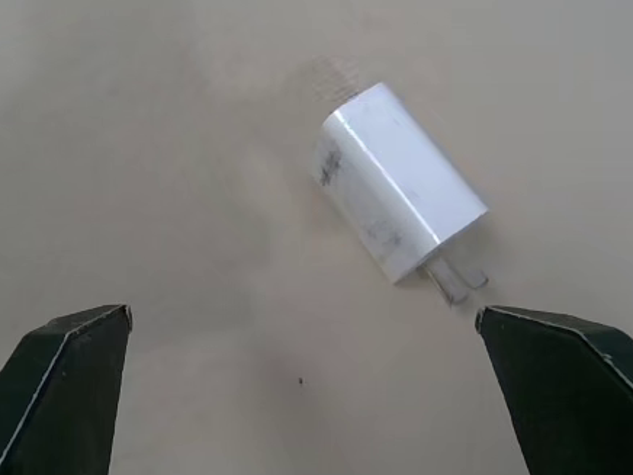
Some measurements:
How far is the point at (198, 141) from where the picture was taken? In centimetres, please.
13.9 cm
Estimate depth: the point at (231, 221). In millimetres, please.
134 mm
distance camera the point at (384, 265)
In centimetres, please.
12.8 cm
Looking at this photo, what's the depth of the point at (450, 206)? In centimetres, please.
11.2 cm
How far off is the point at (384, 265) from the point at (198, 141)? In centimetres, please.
5.3 cm
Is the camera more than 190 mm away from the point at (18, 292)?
no
